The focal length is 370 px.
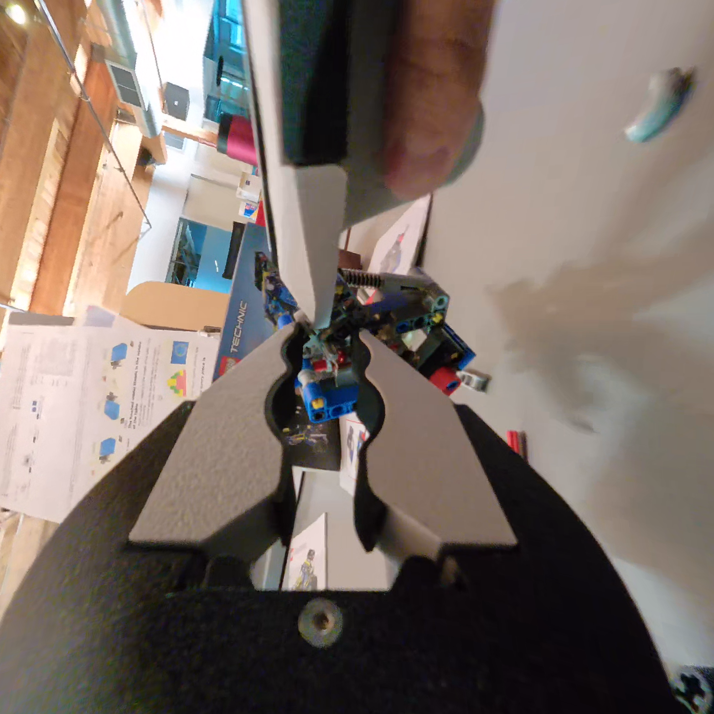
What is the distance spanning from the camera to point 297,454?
13.74 inches

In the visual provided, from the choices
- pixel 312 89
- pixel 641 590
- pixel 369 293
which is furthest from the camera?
pixel 369 293

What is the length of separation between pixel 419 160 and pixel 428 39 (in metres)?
0.022

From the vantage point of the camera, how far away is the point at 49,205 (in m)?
4.487

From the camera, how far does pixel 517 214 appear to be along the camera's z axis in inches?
8.18

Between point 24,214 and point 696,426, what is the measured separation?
514.8 centimetres

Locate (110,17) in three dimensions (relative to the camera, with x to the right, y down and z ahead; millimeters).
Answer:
(-2581, -3531, 3720)

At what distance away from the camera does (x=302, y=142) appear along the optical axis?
0.077m

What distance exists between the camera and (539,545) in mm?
66

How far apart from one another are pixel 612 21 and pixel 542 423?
7.09 inches

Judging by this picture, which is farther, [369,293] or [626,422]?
[369,293]

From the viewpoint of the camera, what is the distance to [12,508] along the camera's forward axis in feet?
1.636

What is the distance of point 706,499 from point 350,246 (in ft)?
1.557

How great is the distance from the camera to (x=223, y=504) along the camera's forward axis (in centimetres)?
6.7

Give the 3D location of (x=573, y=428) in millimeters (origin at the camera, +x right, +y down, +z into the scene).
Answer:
(81, 28, 147)

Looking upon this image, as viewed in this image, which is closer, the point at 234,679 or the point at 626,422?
the point at 234,679

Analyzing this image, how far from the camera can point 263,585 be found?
0.588 m

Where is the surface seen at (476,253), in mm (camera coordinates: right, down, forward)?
(71, -63, 234)

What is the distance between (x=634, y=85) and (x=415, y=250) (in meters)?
0.156

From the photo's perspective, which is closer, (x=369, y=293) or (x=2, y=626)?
(x=2, y=626)

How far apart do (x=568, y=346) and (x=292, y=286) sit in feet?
0.376

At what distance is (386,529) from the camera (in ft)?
0.227

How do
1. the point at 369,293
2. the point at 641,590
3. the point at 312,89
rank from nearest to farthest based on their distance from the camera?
1. the point at 312,89
2. the point at 641,590
3. the point at 369,293
